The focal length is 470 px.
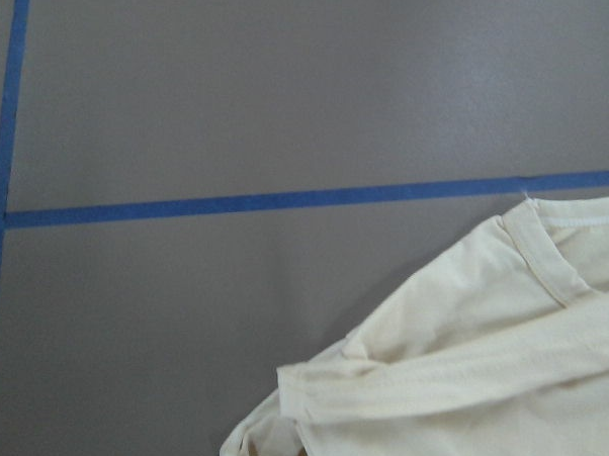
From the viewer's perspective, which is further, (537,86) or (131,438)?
(537,86)

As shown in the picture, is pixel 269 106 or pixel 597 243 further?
pixel 269 106

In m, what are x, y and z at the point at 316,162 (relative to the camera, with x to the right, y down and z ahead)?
(0.007, -0.038, 0.275)

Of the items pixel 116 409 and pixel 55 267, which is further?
pixel 55 267

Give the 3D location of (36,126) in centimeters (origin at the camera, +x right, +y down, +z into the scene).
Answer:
(-15.9, -6.0, 28.3)

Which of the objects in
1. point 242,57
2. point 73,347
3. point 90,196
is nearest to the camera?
point 73,347

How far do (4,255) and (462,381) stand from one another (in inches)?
9.95

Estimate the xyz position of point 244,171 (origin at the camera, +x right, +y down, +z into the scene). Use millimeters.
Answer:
(-35, -33, 274)

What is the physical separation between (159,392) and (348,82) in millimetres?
207

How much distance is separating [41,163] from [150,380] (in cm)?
14.2

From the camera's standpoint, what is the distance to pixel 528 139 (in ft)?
0.911

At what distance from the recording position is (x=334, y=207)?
26.7cm

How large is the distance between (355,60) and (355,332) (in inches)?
6.56

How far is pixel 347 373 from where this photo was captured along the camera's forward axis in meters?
0.231

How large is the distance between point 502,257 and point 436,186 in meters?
0.053

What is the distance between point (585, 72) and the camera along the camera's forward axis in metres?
0.289

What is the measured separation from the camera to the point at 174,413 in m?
0.238

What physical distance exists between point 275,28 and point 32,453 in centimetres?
27.5

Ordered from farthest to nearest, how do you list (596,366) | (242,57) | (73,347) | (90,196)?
1. (242,57)
2. (90,196)
3. (73,347)
4. (596,366)

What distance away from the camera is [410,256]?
0.259m

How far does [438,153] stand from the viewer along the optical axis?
0.904 ft

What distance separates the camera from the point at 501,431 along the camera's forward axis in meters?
0.228

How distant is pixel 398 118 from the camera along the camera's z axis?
0.282 meters
